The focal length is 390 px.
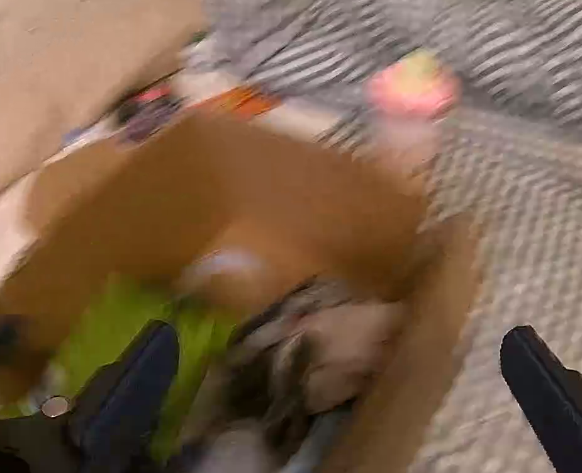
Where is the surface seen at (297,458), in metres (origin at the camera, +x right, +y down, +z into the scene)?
(0.000, 0.147, 0.228)

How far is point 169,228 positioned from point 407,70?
0.926ft

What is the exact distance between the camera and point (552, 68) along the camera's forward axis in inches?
12.73

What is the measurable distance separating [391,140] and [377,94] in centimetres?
5.5

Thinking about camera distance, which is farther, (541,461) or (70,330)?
(70,330)

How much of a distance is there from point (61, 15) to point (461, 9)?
1040 millimetres

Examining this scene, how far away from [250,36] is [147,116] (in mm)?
224

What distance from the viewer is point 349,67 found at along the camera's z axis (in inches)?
19.74

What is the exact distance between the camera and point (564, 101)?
337mm

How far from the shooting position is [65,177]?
266mm

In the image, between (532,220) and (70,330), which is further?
(532,220)

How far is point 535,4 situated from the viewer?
34.5 centimetres

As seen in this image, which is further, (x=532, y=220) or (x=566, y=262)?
(x=532, y=220)

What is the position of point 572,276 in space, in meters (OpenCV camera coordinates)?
(0.289, 0.047, 0.326)

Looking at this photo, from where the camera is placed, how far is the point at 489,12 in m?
0.375

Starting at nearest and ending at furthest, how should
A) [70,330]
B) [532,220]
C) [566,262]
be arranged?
[70,330], [566,262], [532,220]

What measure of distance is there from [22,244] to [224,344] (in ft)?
1.255

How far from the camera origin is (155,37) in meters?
0.683

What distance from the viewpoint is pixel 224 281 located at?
38.3cm

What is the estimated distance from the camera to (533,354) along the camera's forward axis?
0.085 m

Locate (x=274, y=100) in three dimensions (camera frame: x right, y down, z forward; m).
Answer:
(-0.031, -0.220, 0.606)

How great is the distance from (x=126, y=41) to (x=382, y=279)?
2.258ft

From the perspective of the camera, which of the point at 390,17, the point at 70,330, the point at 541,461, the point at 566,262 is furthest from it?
the point at 390,17
